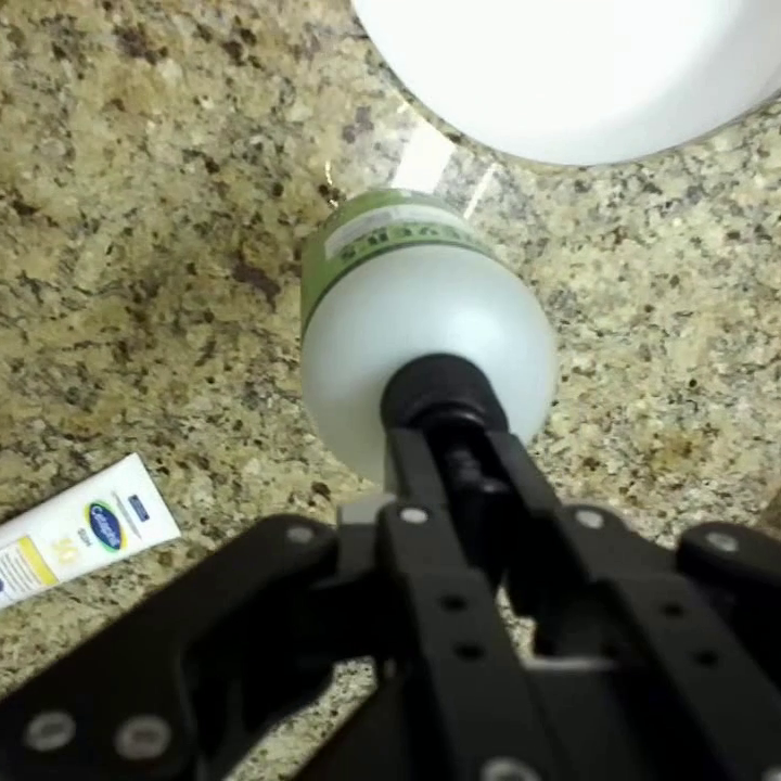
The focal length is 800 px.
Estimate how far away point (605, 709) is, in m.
0.089
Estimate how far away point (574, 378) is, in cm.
47.8
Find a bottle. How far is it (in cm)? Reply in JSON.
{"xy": [408, 291], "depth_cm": 19.3}
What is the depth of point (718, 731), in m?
0.076
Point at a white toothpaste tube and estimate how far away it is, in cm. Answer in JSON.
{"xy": [104, 519], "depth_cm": 47.6}
